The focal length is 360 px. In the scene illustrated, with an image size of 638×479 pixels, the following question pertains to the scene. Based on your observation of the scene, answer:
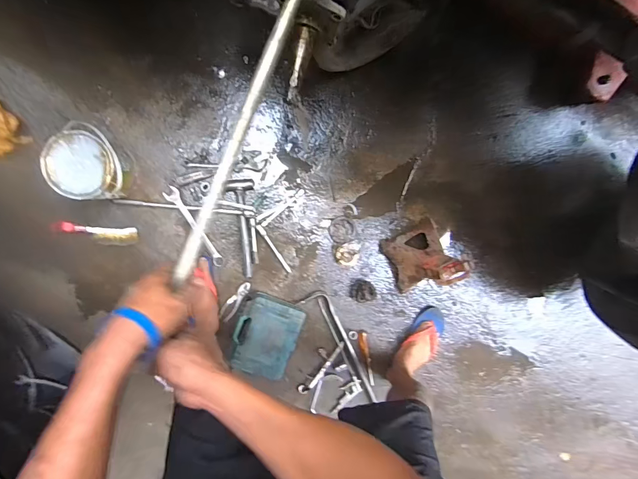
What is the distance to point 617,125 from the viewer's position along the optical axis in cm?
121.6

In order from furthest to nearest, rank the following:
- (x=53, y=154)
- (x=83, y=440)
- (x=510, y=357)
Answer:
(x=510, y=357), (x=53, y=154), (x=83, y=440)

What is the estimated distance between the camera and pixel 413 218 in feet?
3.790

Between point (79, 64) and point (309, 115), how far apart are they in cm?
66.1

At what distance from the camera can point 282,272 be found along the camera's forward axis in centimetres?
112.7

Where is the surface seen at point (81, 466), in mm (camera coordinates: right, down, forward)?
(-202, 192, 298)

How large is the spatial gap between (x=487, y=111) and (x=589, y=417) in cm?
116.5

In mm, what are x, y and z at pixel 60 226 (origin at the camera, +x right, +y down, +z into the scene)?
(-752, -37, 1018)

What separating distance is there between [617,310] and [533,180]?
0.465 metres

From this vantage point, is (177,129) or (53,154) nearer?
(53,154)

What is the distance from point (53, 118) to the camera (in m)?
0.995

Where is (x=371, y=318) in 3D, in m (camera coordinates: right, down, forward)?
(0.173, 0.261, 1.190)

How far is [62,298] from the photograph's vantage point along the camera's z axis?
40.20 inches

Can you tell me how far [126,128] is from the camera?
1.020 meters

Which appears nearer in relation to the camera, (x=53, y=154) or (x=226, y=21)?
(x=53, y=154)

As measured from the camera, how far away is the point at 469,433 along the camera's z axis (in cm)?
128.3

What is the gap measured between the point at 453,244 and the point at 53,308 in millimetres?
1223

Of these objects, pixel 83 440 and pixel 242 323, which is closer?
pixel 83 440

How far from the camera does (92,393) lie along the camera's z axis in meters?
0.325

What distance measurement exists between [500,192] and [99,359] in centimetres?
125.3

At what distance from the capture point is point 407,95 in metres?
1.115

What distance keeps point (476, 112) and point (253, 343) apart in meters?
1.009

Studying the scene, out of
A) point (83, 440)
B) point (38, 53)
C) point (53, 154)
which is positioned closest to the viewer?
point (83, 440)
